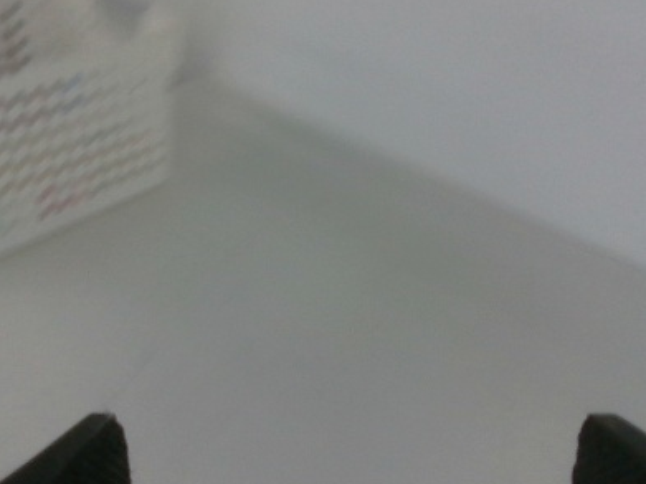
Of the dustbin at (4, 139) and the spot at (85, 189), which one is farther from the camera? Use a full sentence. Comparing how far the spot at (85, 189) and the dustbin at (4, 139) are from the camera, the farther is the spot at (85, 189).
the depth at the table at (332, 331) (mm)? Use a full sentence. The distance from the camera to the table at (332, 331) is 541 millimeters.
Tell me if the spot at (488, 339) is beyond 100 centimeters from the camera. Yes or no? No
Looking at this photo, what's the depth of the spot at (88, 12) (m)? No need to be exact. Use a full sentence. The z-distance from the camera to the spot at (88, 12) is 0.70 meters.
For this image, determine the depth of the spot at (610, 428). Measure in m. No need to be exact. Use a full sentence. The distance from the camera to the spot at (610, 428) is 0.11 meters.
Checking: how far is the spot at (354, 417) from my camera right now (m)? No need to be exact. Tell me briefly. The spot at (354, 417) sits 0.47 meters from the camera.
